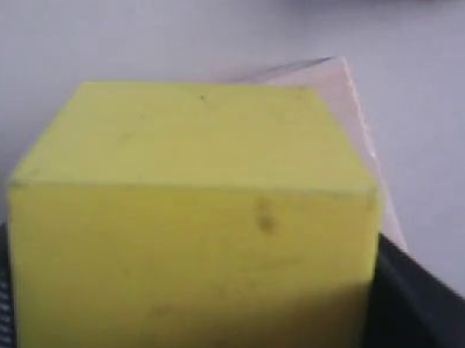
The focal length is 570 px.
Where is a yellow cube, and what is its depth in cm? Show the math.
Location: (195, 221)
Edges: (11, 246), (375, 246)
Size in the image = 375 − 11 = 364 px
Real size ≈ 5.2 cm
Depth = focal length × real size ÷ size in the image = 570 × 5.2 ÷ 364 = 8.1 cm
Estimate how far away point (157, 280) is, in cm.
8.1
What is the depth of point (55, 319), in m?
0.08
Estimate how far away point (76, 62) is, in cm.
27.6
